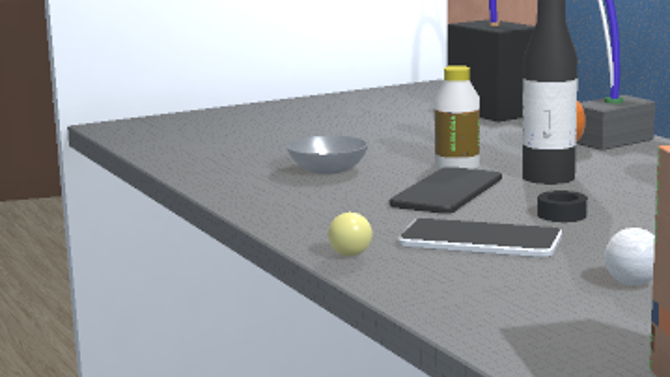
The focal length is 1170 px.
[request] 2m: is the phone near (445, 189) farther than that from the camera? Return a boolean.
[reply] False
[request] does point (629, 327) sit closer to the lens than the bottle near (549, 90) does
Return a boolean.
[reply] True
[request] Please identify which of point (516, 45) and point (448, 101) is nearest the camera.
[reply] point (448, 101)
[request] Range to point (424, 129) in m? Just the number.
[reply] 1.56
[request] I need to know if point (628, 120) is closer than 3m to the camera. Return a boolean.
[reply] True
